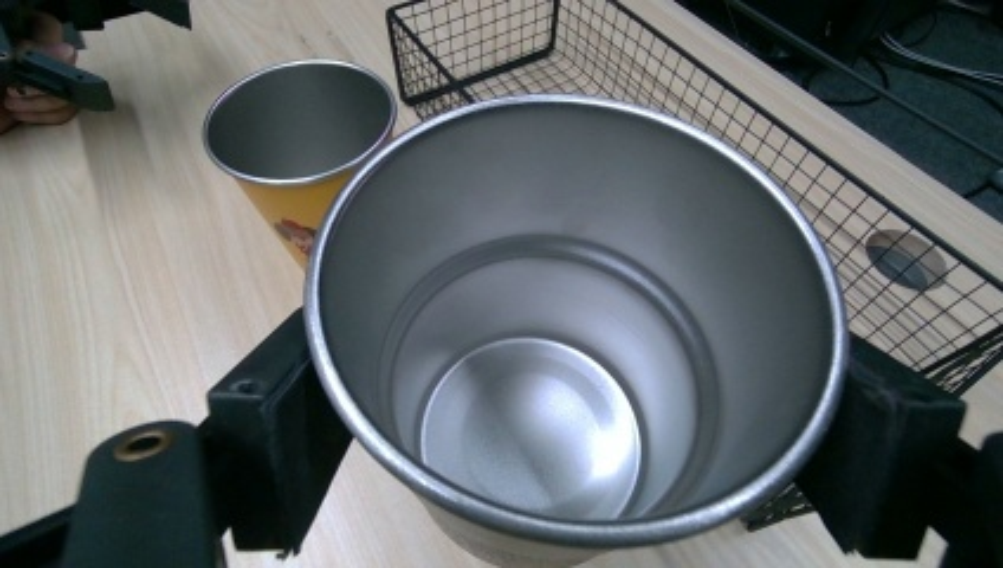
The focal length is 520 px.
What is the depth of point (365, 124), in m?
0.27
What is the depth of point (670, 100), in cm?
42.1
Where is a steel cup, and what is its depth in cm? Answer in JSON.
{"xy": [580, 330], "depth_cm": 13.5}
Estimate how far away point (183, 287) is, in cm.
31.3
